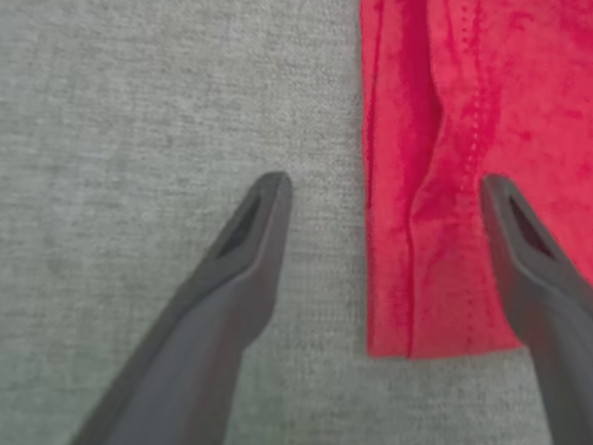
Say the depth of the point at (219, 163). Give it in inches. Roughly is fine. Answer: 5
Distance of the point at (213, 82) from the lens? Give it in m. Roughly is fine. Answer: 0.12
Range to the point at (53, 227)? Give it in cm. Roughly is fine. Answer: 12
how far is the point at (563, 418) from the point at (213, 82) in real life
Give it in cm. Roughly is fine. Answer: 10
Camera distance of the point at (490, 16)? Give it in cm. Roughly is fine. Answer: 12
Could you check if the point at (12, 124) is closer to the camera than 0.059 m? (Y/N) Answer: N
